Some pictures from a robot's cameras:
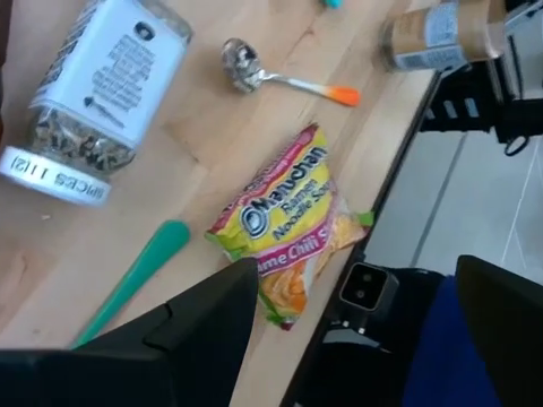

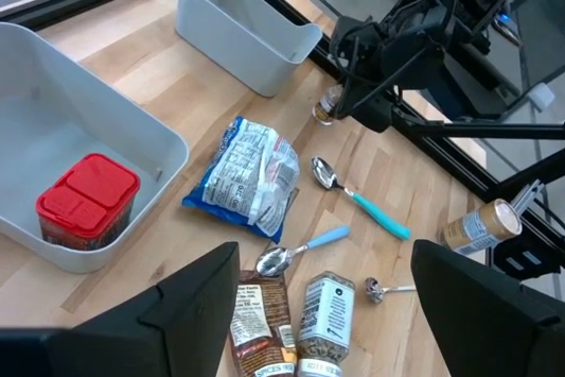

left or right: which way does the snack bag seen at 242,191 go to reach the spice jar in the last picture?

right

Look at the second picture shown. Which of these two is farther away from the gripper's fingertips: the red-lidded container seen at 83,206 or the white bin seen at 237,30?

the white bin

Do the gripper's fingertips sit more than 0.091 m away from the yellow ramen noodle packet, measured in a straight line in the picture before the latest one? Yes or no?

yes

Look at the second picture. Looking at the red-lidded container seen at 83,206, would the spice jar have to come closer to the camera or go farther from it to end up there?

closer

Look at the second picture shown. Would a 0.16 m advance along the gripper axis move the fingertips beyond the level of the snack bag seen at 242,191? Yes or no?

no

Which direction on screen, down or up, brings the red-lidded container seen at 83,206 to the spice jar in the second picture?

down

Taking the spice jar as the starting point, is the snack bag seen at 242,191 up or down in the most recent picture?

up

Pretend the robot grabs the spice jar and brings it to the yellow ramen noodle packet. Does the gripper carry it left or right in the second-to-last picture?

right

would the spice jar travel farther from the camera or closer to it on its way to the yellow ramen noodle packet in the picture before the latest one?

farther

